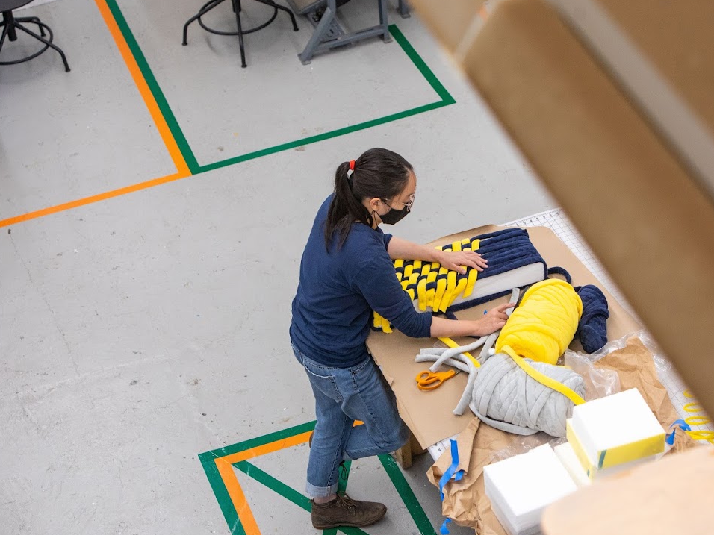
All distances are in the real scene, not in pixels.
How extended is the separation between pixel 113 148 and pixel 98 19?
176 centimetres

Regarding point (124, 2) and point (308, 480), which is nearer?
point (308, 480)

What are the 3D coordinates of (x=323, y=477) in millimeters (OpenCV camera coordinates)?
(-154, 956, 4153)

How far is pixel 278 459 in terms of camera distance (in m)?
4.78

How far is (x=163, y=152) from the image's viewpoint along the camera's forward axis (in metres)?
6.61

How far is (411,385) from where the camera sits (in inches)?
140

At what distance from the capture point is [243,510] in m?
4.57

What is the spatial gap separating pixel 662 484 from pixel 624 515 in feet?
0.23

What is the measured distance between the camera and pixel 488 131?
6.62 meters

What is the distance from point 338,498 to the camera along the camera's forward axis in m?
4.36

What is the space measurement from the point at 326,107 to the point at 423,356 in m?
3.66

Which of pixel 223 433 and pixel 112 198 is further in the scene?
pixel 112 198

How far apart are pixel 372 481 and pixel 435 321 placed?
138cm

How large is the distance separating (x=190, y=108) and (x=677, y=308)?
6860 millimetres

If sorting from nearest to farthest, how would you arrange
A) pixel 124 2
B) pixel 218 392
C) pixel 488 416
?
pixel 488 416 < pixel 218 392 < pixel 124 2

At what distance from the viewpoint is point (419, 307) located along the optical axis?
380cm

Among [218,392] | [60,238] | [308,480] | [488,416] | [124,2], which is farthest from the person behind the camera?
[124,2]

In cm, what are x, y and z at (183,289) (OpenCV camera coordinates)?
(-107, 14, 567)

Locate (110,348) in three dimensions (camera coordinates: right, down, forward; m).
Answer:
(-1.44, 0.47, 5.39)

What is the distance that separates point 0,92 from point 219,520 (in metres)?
4.31

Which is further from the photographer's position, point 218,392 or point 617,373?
point 218,392

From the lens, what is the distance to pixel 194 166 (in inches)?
255

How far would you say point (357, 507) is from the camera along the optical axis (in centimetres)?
439
